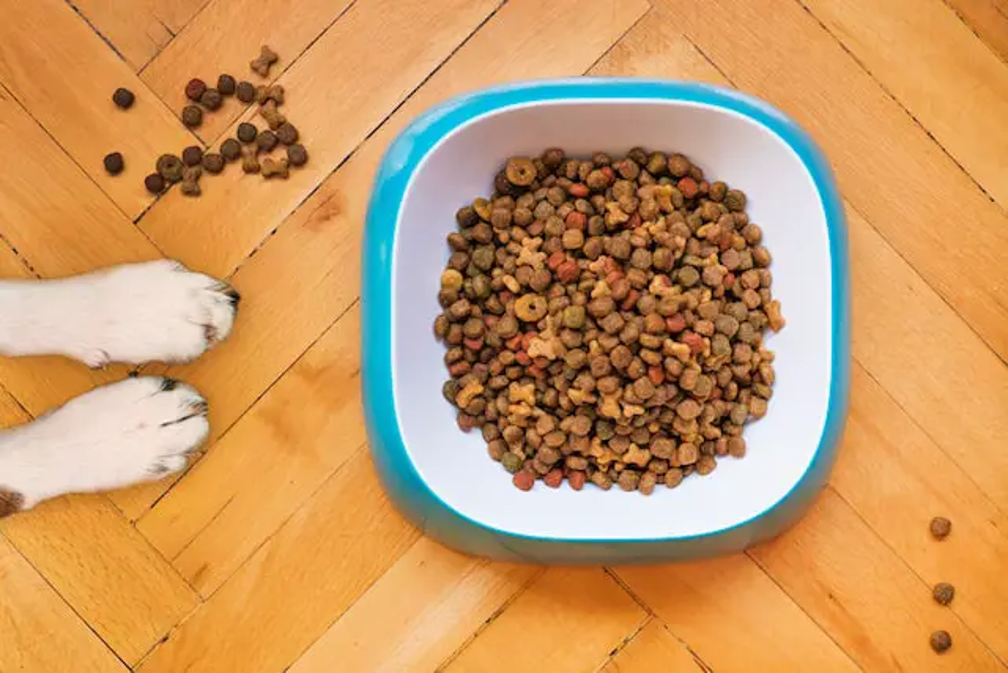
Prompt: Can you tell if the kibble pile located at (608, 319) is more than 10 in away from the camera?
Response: Yes

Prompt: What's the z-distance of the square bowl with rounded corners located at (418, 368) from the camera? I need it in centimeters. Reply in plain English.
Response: Relative to the camera, the square bowl with rounded corners located at (418, 368) sits at a depth of 69.0 cm.

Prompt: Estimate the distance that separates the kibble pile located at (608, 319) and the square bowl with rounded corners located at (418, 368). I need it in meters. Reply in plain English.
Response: A string stretched from the kibble pile located at (608, 319) to the square bowl with rounded corners located at (418, 368) would measure 0.087 m.

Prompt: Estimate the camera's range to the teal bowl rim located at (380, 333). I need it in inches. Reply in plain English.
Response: The estimated depth of the teal bowl rim located at (380, 333) from the camera is 26.3 in.

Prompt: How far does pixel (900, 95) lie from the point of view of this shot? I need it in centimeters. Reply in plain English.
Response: From where the picture was taken, pixel (900, 95) is about 73.8 cm away.

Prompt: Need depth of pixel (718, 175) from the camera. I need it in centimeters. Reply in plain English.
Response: In this image, the depth of pixel (718, 175) is roughly 70.7 cm.

